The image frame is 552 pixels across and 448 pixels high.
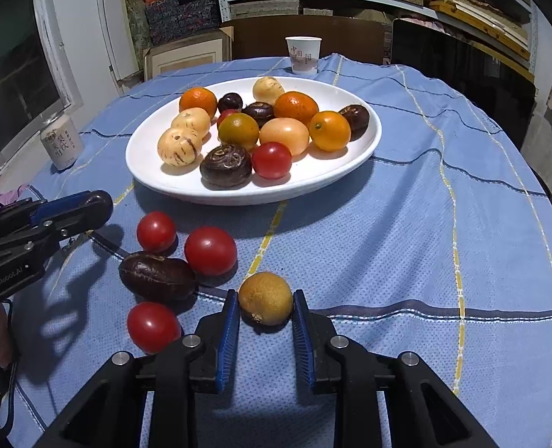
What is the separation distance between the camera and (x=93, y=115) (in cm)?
100.2

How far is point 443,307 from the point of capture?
0.383 ft

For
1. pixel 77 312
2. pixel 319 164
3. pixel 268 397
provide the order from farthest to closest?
pixel 319 164
pixel 77 312
pixel 268 397

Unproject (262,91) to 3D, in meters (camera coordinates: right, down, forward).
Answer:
(-0.015, -0.164, 0.262)

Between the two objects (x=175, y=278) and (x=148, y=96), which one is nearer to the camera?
(x=175, y=278)

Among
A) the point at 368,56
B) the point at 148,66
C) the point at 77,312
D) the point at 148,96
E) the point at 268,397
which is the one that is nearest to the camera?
the point at 268,397

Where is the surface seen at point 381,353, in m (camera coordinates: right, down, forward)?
(0.056, 0.066, 0.101)

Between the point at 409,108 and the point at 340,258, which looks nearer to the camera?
the point at 340,258

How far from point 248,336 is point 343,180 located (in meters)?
0.143

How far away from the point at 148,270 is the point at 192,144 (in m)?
0.122

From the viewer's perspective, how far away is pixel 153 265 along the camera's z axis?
0.111 meters

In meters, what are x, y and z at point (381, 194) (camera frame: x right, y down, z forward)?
(0.086, -0.025, 0.181)

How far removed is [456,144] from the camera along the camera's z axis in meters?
0.234

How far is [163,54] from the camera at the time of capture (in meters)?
1.101

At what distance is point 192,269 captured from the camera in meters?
0.131

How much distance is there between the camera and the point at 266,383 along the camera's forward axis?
0.330ft

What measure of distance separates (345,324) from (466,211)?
6.22 inches

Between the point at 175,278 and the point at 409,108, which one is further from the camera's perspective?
the point at 409,108

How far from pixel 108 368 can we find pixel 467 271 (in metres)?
0.210

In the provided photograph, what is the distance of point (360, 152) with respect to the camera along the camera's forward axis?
183 mm

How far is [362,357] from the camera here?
66 millimetres

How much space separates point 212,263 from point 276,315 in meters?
0.046

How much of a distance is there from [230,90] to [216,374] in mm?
336
